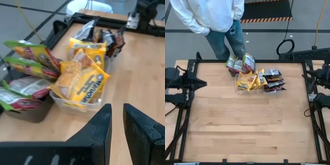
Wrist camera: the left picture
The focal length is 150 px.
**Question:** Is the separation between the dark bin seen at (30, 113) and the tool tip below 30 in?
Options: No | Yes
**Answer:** Yes

